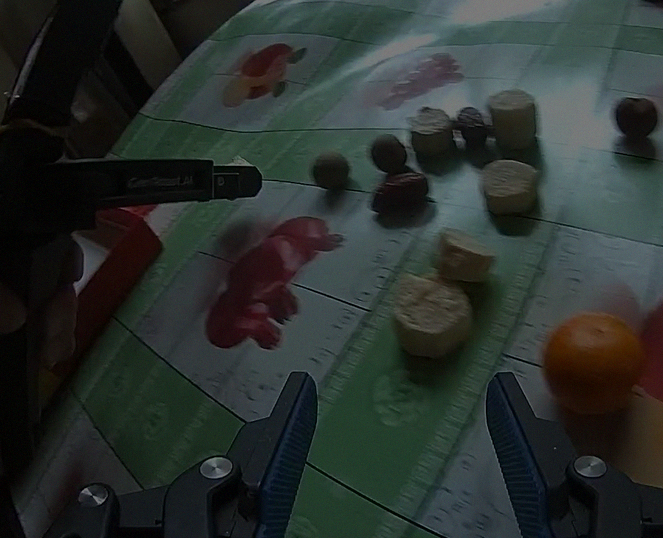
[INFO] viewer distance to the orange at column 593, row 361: 0.105 meters.
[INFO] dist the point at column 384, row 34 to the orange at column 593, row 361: 0.381 meters.
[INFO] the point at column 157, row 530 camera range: 0.066 meters.
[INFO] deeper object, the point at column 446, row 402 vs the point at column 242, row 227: The point at column 242, row 227.
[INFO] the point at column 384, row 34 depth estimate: 0.383 meters.
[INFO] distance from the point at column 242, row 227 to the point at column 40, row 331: 0.144 meters.
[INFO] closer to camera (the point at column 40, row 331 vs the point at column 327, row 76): The point at column 40, row 331.
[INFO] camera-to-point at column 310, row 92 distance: 0.373 meters.
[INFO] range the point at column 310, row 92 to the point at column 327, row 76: 0.024 meters.
